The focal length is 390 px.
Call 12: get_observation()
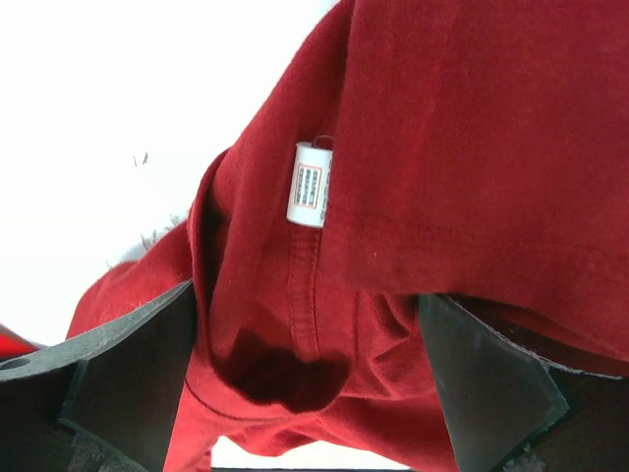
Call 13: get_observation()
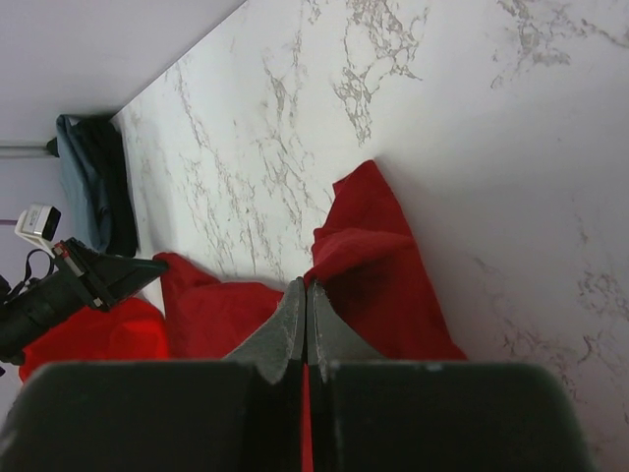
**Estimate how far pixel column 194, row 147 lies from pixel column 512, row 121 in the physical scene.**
34 cm

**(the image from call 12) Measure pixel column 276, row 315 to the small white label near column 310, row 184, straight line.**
6 cm

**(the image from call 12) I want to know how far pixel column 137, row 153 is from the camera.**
16 cm

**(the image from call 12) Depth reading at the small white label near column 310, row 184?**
12 cm

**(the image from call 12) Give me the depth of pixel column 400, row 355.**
15 cm

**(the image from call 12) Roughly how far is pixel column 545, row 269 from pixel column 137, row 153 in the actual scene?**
16 cm

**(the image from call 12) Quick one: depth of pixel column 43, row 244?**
22 cm

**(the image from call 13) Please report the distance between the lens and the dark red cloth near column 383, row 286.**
22 cm

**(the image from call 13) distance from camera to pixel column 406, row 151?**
23 cm

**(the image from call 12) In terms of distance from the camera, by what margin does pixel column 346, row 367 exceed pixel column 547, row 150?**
6 cm

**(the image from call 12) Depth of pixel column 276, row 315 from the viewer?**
15 cm

